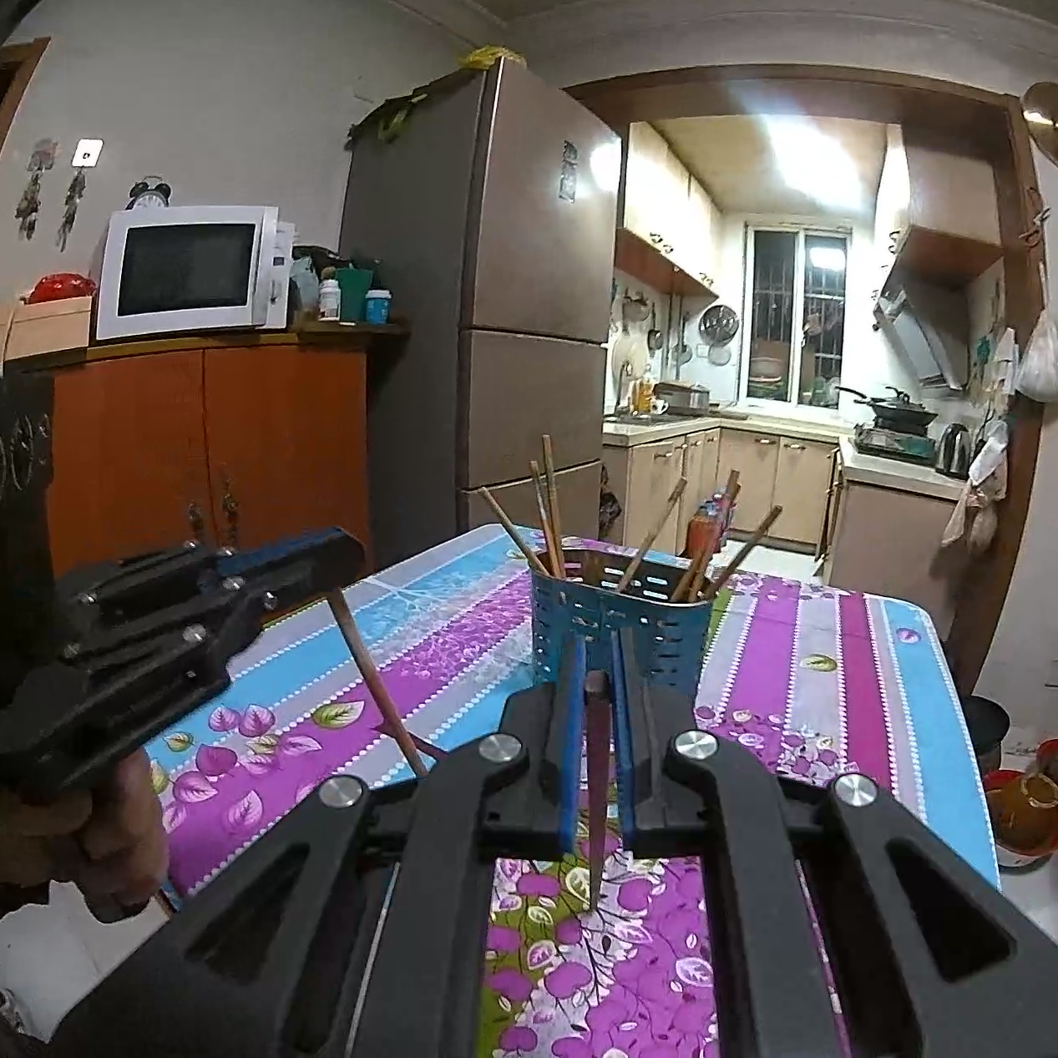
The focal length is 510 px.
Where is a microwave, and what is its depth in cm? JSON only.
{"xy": [226, 245], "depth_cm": 64.1}
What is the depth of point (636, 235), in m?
2.018
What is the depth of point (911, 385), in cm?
279.3
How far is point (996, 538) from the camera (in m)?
1.217
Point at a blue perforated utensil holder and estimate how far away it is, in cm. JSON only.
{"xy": [671, 630], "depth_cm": 35.8}
